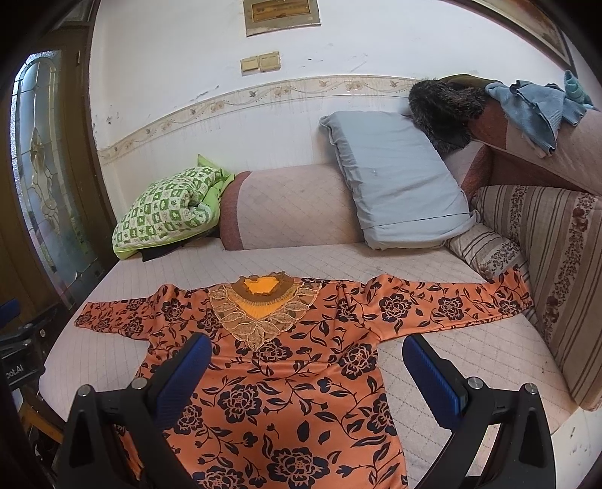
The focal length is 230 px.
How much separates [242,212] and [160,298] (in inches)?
15.92

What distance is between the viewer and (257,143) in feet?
3.013

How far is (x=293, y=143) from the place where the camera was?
2.995 feet

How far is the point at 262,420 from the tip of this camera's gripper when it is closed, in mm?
276

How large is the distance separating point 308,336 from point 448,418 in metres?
0.396

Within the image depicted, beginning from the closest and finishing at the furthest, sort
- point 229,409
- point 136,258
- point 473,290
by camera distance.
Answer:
1. point 229,409
2. point 473,290
3. point 136,258

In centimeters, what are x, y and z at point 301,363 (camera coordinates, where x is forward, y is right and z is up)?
(39.0, -0.6, -17.5)

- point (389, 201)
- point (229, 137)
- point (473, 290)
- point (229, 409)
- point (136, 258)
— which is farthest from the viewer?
point (229, 137)

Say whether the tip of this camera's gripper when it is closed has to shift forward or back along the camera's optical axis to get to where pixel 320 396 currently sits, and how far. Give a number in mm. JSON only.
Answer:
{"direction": "forward", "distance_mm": 194}

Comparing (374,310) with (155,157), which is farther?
(155,157)

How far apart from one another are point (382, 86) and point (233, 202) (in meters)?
0.795

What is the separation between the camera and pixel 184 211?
0.654 m

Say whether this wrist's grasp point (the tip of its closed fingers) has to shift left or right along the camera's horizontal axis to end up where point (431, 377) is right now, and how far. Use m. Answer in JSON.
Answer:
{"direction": "right", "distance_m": 0.054}

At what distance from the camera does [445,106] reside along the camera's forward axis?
572 mm

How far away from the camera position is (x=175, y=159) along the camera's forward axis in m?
0.956

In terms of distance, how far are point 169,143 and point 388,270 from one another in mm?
1149

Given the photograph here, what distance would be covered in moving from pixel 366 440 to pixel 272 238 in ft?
2.186

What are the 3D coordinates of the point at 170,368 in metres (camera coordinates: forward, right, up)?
(0.078, -0.056, -0.043)

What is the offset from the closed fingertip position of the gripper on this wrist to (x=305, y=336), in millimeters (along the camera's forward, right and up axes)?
(318, 1, -105)

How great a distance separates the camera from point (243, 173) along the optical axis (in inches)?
36.80

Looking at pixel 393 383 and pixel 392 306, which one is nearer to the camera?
pixel 393 383

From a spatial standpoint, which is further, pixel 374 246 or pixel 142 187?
pixel 142 187

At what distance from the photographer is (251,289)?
57.0cm

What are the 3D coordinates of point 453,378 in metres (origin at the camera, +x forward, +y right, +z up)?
(0.071, 0.059, -0.045)

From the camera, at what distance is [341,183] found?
750mm

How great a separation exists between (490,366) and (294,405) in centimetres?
37.2

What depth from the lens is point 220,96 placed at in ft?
2.600
